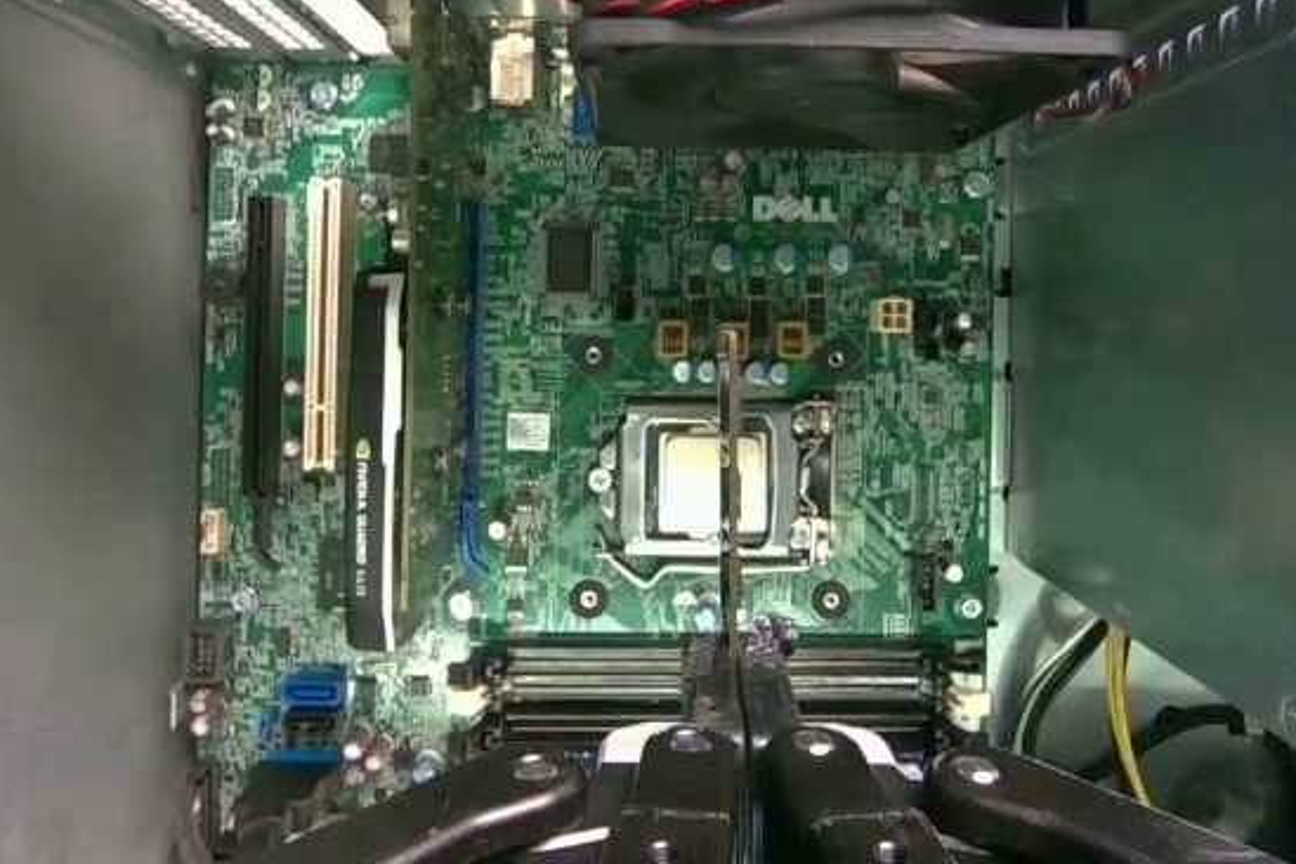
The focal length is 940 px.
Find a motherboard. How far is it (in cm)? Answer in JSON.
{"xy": [470, 303], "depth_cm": 27.3}
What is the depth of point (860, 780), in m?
0.101
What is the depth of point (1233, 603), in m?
0.183
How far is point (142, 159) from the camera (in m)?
0.259
